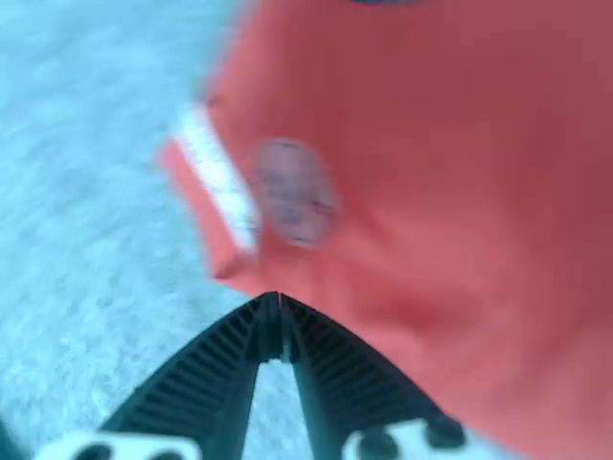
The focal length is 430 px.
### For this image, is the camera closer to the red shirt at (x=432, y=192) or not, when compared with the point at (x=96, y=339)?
Yep

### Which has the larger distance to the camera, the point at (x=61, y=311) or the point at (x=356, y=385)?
The point at (x=61, y=311)

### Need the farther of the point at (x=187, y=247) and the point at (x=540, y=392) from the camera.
The point at (x=187, y=247)

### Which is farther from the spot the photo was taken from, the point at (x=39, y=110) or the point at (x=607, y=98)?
The point at (x=39, y=110)

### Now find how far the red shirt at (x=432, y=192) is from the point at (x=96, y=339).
17.4 cm

